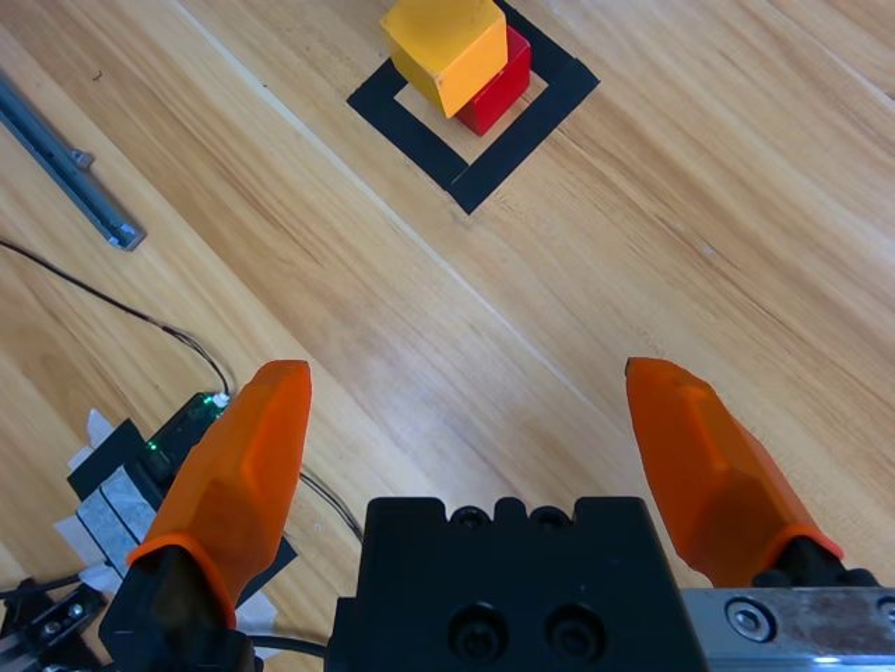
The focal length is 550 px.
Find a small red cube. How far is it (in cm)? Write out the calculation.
Location: (501, 91)
Edges: (474, 131), (526, 41)
Size in pixels = sqrt((526 - 474)^2 + (131 - 41)^2) = 104 px
Real size: about 5.0 cm
Depth = focal length * real size / size in pixels = 550 * 5.0 / 104 = 26.4 cm
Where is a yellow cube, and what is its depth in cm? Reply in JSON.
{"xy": [445, 42], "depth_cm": 23.2}
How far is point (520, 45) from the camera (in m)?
0.27
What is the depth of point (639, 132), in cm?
29.4
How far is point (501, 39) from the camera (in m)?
0.24
